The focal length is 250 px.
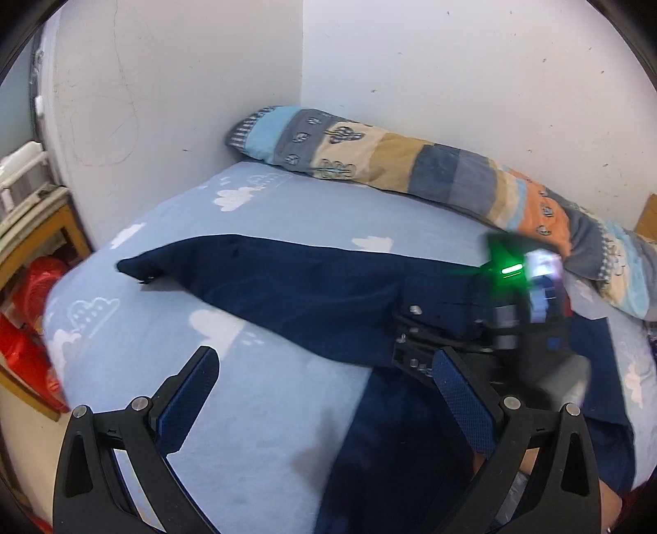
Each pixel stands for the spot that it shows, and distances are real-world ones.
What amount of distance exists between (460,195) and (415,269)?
286 millimetres

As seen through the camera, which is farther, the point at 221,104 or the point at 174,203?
the point at 221,104

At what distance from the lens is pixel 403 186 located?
0.604 m

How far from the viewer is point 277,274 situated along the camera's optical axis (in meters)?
0.378

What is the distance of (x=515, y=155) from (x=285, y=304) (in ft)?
3.558

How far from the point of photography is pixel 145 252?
0.302 meters

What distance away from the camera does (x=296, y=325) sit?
319mm

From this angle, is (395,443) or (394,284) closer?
(395,443)

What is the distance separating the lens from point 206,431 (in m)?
0.208

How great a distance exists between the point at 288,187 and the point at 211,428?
1.933 feet

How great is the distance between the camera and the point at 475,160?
1.815ft

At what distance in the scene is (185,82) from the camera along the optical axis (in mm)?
489

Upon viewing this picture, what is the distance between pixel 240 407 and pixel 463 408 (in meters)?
0.235

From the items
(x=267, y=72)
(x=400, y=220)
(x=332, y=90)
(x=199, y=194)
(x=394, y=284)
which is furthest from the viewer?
(x=332, y=90)

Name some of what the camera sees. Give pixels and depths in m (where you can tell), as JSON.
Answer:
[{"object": "white wall", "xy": [452, 62]}, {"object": "striped patchwork pillow", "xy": [431, 173], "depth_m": 0.550}, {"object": "navy shirt", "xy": [312, 296], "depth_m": 0.352}, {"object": "green light", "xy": [509, 269]}, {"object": "light blue cloud-print bedsheet", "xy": [255, 415], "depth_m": 0.232}]

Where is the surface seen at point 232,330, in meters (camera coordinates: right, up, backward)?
(-0.124, -0.070, -0.311)

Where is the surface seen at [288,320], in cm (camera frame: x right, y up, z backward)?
(-5.1, -5.7, -32.4)

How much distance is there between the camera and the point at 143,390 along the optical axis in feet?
0.737
